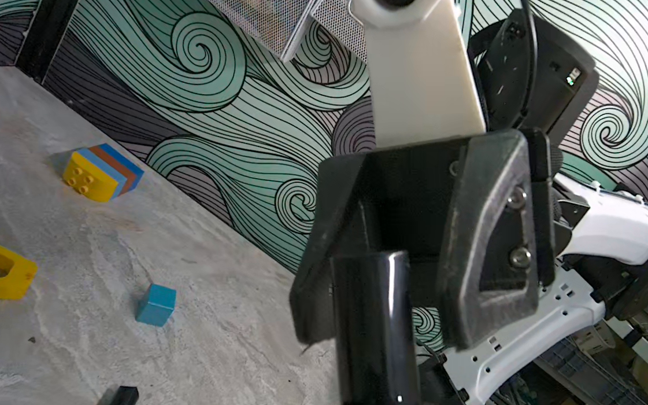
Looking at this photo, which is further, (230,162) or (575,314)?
(230,162)

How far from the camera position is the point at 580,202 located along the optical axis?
0.33 meters

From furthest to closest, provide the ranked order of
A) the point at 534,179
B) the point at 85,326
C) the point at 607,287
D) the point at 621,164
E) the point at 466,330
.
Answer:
the point at 621,164 → the point at 85,326 → the point at 607,287 → the point at 534,179 → the point at 466,330

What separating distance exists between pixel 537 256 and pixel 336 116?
1.959 ft

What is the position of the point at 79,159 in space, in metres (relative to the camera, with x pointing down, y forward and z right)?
(-0.053, 0.571, -0.316)

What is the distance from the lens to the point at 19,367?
1.221 ft

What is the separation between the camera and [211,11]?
0.70 meters

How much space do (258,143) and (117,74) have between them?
0.27 metres

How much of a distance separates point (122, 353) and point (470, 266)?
42.7 centimetres

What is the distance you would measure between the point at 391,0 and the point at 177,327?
0.45 m

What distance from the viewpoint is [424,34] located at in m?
0.16

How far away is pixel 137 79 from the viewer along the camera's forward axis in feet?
2.49

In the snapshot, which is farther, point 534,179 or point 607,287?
point 607,287

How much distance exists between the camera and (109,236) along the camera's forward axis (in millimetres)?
543

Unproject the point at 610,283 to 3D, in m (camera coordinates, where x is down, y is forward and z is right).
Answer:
(0.083, 0.384, 0.315)

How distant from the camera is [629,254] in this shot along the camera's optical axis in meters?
0.36

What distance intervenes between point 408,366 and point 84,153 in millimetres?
608

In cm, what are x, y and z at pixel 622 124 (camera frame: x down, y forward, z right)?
(-13.3, 62.9, 53.9)

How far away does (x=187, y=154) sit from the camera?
0.79 m

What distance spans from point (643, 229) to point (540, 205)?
0.31 metres

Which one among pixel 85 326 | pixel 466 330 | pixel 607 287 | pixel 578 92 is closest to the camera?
pixel 466 330

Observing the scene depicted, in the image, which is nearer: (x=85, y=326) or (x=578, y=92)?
(x=578, y=92)

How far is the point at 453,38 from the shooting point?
0.505 ft
